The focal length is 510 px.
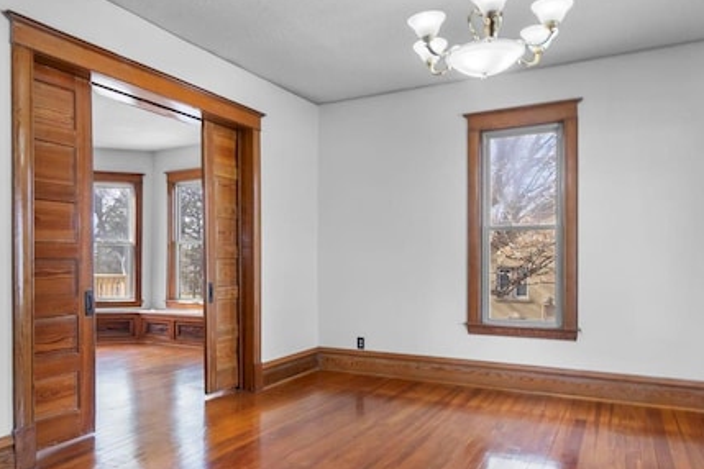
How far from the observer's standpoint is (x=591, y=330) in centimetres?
456

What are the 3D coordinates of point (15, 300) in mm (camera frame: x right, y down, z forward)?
(-1872, 370, 2725)

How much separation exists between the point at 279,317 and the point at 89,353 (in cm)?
209

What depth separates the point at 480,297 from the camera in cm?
499

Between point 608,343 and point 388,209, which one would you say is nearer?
point 608,343

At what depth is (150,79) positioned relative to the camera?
145 inches

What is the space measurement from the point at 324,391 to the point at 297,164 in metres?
2.37

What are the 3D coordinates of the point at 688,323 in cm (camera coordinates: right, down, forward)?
(269, 73, 424)

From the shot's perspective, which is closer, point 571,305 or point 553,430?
point 553,430

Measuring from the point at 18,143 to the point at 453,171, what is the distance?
373 centimetres

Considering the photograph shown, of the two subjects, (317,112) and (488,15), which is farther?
(317,112)

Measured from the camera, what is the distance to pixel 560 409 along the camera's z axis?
13.8 ft

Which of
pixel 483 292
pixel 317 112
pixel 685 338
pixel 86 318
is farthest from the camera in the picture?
pixel 317 112

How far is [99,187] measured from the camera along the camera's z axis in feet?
25.6

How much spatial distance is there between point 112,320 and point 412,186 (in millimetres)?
5017

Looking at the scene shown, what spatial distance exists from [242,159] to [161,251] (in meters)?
3.77

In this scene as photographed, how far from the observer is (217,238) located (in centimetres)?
456

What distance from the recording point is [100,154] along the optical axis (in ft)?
25.7

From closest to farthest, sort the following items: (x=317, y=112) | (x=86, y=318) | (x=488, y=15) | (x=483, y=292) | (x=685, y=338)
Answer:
(x=488, y=15)
(x=86, y=318)
(x=685, y=338)
(x=483, y=292)
(x=317, y=112)

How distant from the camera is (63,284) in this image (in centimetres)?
315

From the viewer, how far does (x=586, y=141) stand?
4.66 m

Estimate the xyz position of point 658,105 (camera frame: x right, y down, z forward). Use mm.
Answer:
(2504, -1045, 4420)

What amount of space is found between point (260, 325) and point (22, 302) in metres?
2.30
